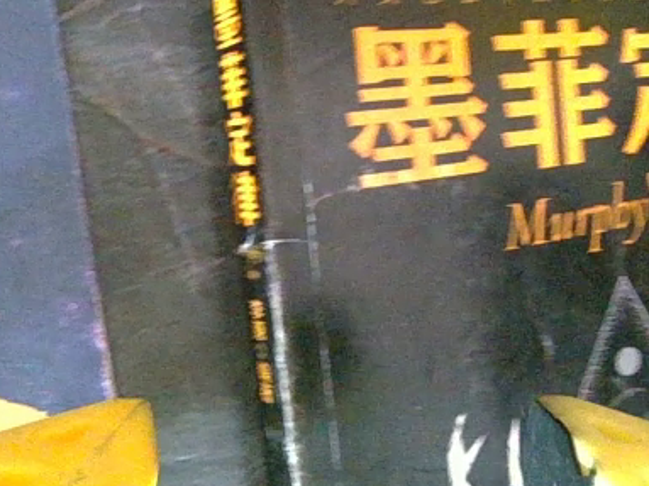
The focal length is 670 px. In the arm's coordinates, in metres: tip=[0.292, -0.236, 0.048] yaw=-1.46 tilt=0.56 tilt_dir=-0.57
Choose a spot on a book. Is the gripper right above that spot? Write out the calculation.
Book: pixel (534, 77)
Going straight down, the gripper lands at: (298, 395)
Error right in the picture ≈ 0.047 m
Error up in the picture ≈ 0.054 m
Picture right, in the arm's axes = (cos(yaw), sin(yaw)) = (cos(-1.46), sin(-1.46)) = (0.111, -0.994)
Picture up, in the arm's axes = (-sin(yaw), cos(yaw)) = (0.994, 0.111)
Move = error right * picture right + error up * picture up = 0.047 * (0.111, -0.994) + 0.054 * (0.994, 0.111) = (0.059, -0.041) m
Target = tip + move = (0.292, -0.236) + (0.059, -0.041) = (0.351, -0.277) m
Length of the move = sqrt(0.059^2 + (-0.041)^2) = 0.072 m
Lined up (within 0.02 m)? 0.072 >= 0.02, so no
